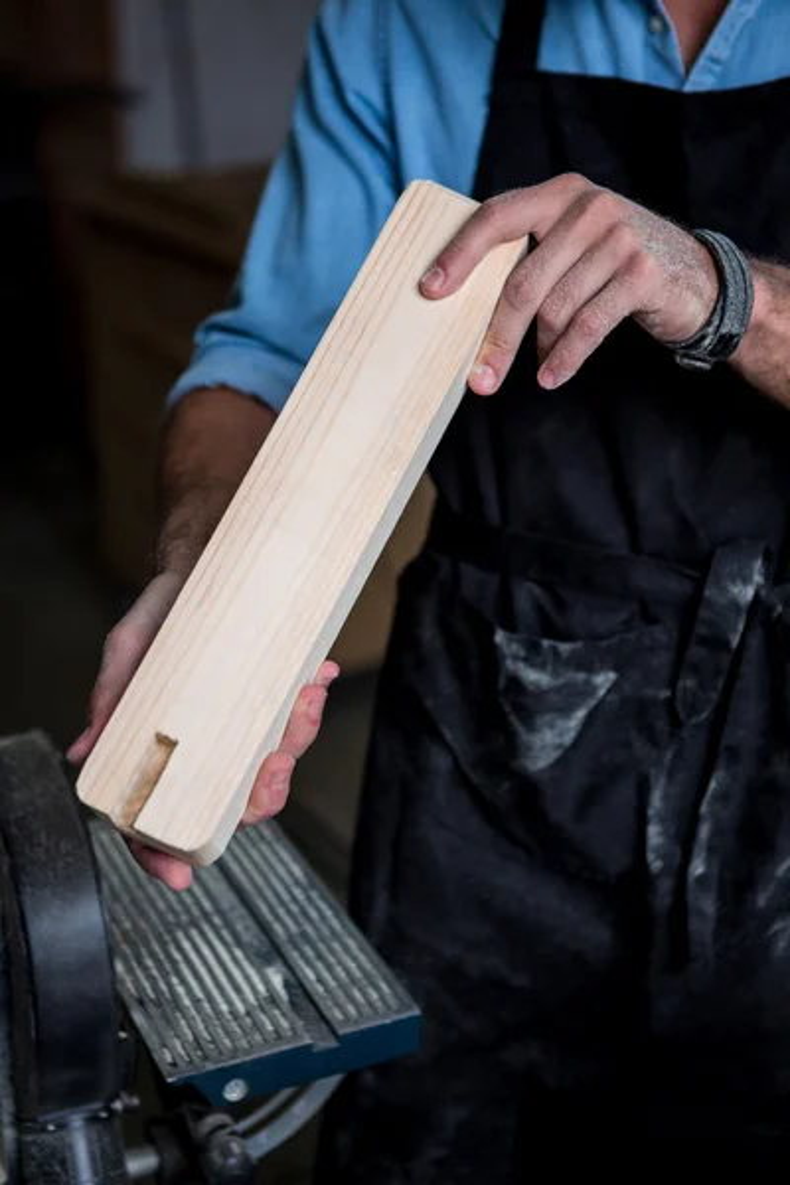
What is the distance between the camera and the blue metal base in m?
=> 1.21
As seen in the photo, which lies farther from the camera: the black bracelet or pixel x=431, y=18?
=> pixel x=431, y=18
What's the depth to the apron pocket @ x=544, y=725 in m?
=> 1.31
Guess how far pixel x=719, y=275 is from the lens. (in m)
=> 1.10
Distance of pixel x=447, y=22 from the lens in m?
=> 1.32
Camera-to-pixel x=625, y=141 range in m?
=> 1.28
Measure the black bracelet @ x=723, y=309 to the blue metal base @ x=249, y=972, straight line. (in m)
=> 0.43
